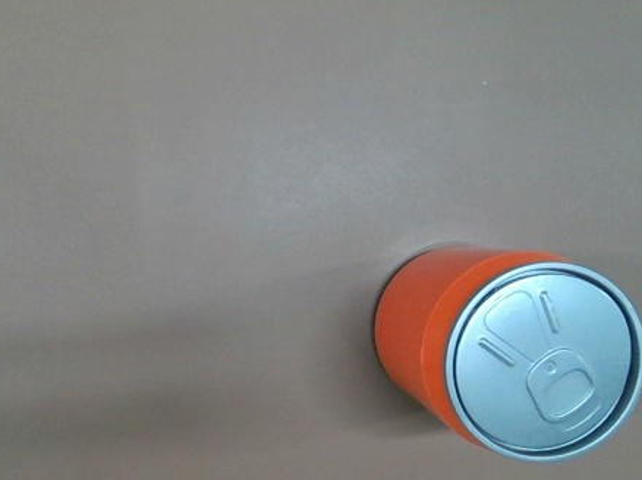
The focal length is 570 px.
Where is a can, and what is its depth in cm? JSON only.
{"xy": [519, 346], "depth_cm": 45.5}
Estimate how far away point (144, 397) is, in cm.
65.0
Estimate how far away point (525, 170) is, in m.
0.629
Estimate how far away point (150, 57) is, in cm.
60.7
